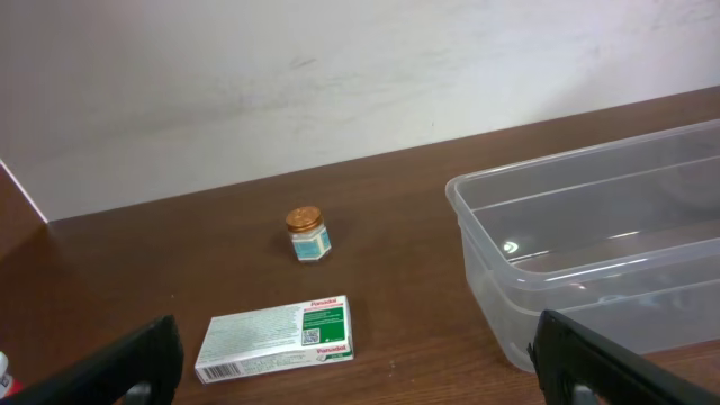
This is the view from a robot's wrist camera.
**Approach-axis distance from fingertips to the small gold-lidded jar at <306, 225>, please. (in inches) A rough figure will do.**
10 inches

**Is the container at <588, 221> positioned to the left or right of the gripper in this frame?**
right

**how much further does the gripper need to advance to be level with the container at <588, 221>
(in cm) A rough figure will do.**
21 centimetres

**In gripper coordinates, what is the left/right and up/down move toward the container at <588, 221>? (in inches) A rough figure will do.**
right 8 inches, then down 3 inches

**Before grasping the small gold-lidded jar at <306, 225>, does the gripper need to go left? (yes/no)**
yes

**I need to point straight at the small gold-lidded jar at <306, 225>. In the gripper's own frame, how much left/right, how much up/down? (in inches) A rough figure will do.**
left 2 inches, then down 5 inches

